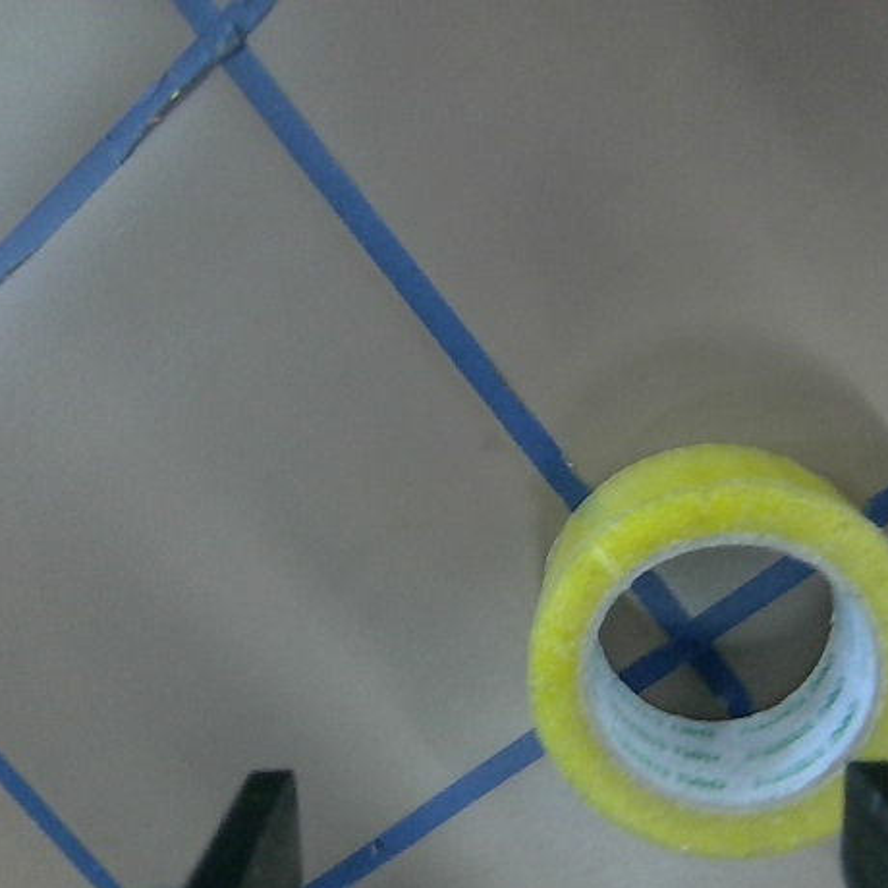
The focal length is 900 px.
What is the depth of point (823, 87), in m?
0.276
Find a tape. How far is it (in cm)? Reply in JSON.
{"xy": [746, 786], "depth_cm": 28.0}
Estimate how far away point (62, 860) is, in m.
0.373
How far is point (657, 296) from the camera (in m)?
0.296
